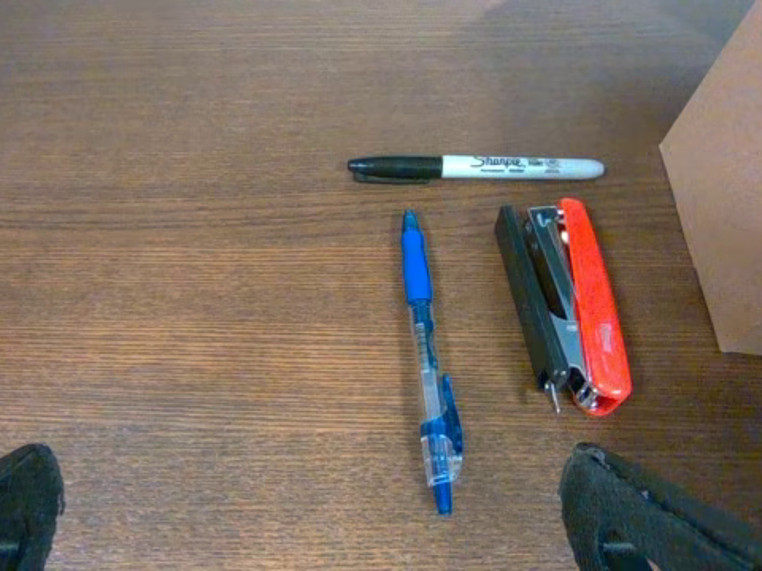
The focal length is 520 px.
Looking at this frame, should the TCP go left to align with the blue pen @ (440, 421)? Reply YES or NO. NO.
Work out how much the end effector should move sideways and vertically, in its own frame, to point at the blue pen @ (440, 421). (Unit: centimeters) 4.9 to the right, 6.3 down
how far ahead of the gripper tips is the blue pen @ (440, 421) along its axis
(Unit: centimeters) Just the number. 8.7
